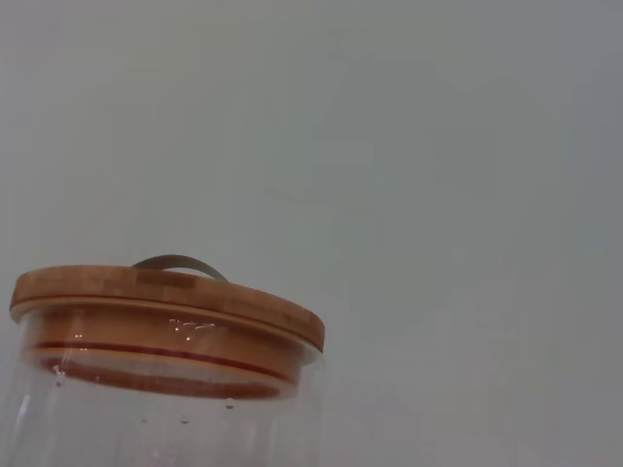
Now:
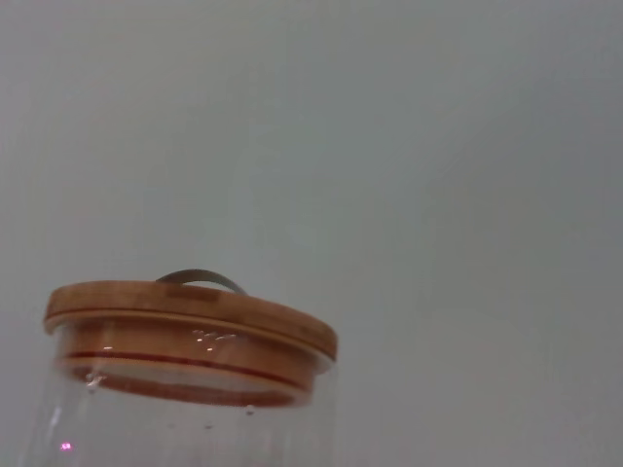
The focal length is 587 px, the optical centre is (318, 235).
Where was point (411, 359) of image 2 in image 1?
[401, 348]
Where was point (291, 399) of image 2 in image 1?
[275, 391]
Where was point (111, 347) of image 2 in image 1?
[81, 336]
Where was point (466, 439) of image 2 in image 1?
[457, 431]
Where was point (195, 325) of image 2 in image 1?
[170, 313]
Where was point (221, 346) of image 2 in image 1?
[200, 336]
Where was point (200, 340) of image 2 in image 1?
[177, 329]
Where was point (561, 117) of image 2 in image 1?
[557, 99]
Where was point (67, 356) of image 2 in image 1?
[35, 346]
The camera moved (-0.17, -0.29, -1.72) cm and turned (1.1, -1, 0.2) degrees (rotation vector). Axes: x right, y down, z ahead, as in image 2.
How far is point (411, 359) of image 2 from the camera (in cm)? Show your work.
Match in image 1: (401, 348)
Lens distortion: small
Corrected for the turn = (401, 348) rotated by (-1.1, 1, -0.2) degrees = (412, 360)
Shift in x = 412 - 411 = 1 px, too small to triangulate
Depth by eye ≈ 42.6 cm
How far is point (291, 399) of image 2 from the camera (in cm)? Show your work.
Match in image 1: (275, 391)
Lens distortion: small
Corrected for the turn = (275, 391) rotated by (-1.1, 1, -0.2) degrees = (286, 403)
Shift in x = 286 - 291 = -5 px, too small to triangulate
Depth by eye ≈ 30.6 cm
